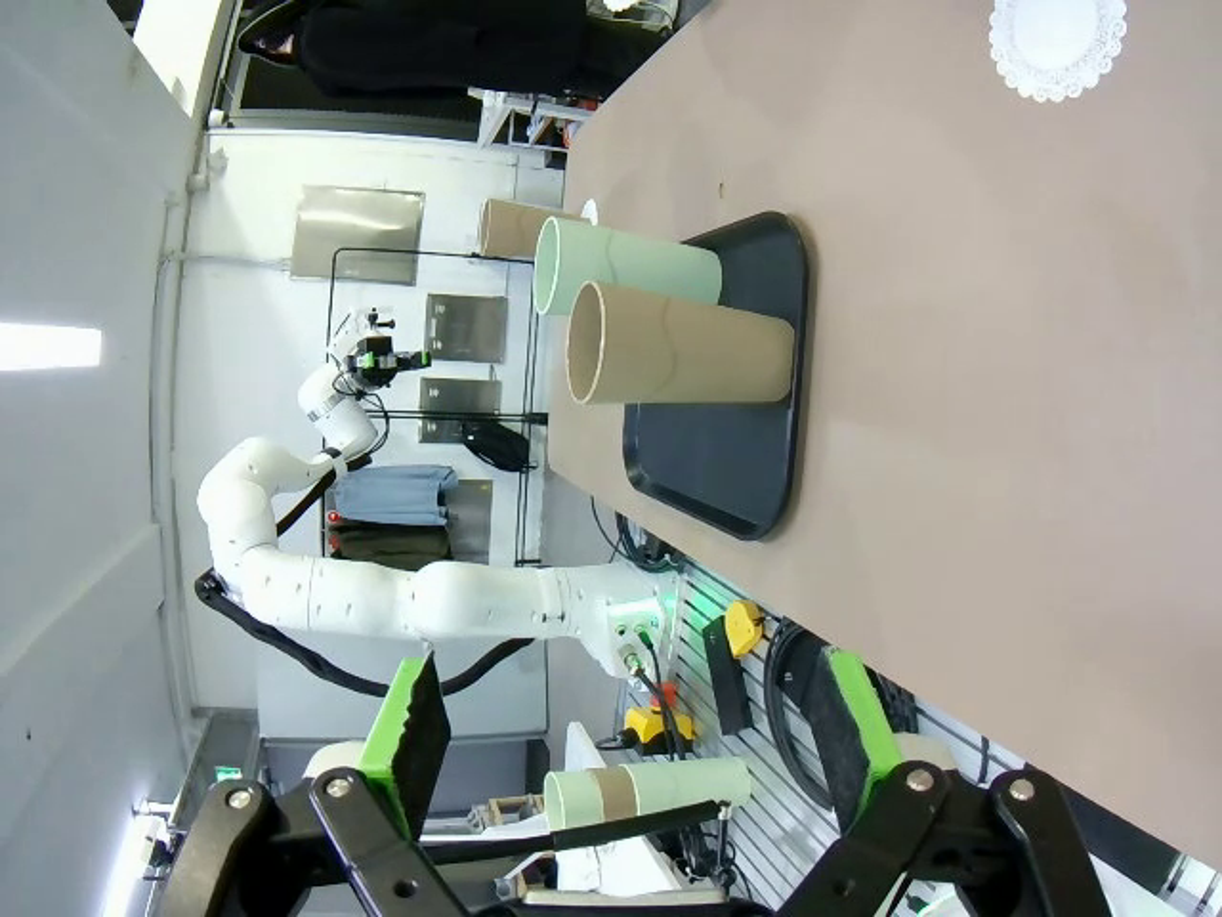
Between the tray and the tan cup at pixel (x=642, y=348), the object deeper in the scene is the tray.
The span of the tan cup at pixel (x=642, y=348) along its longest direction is 17 cm.
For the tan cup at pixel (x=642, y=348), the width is 7 cm.
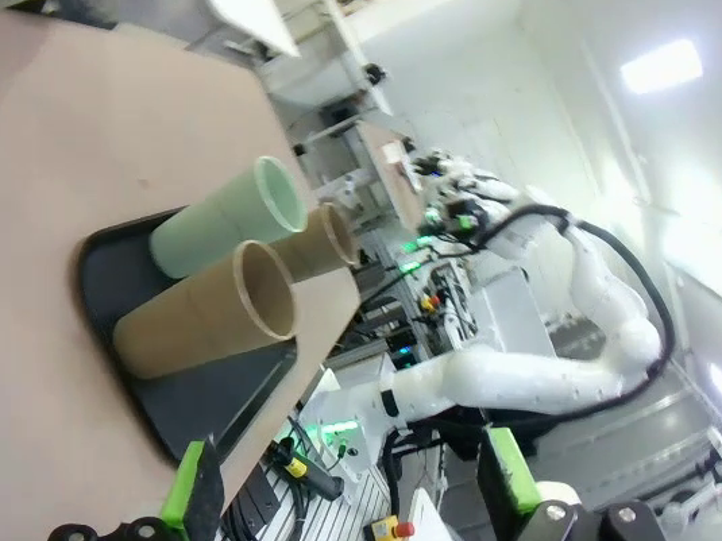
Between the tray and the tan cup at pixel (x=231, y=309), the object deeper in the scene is the tray.
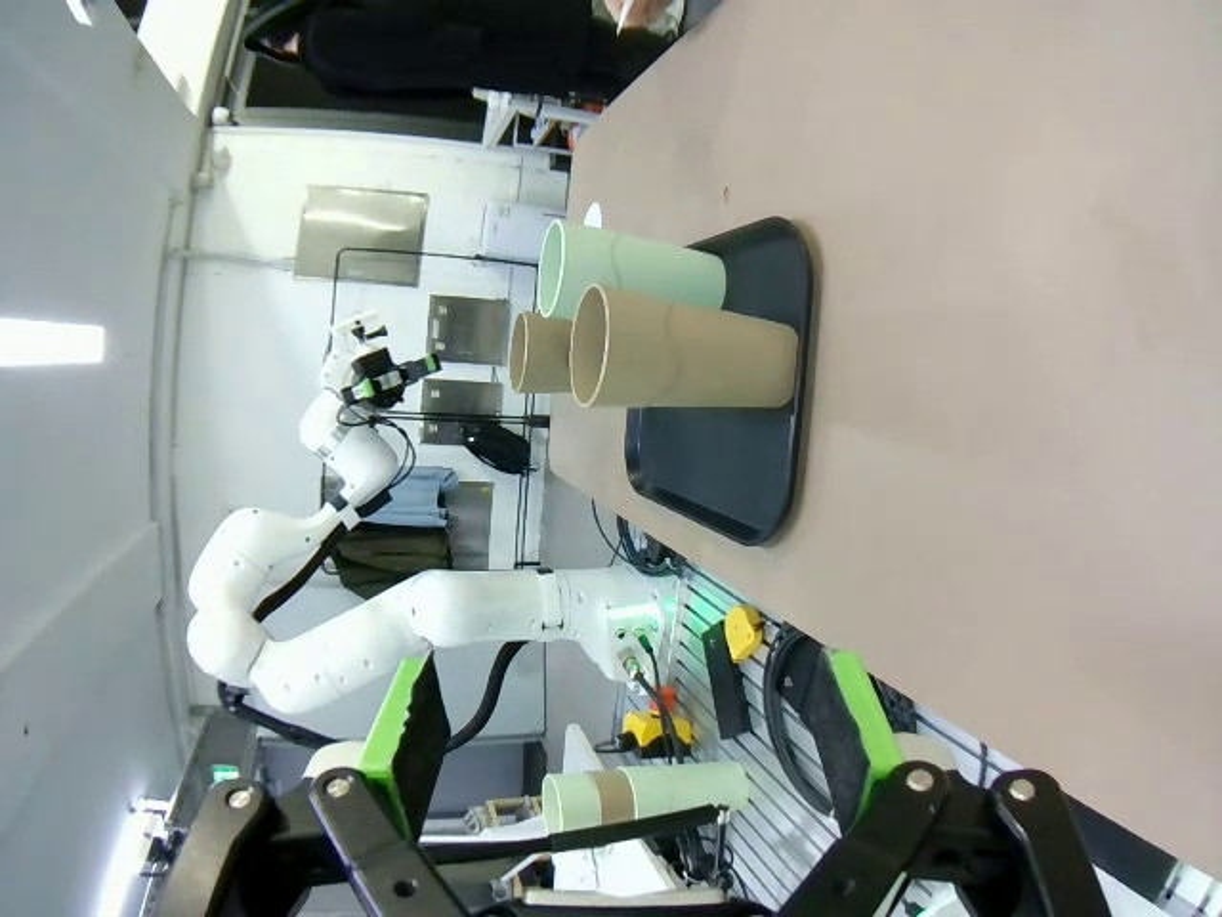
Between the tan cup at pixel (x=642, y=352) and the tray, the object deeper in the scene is the tray.
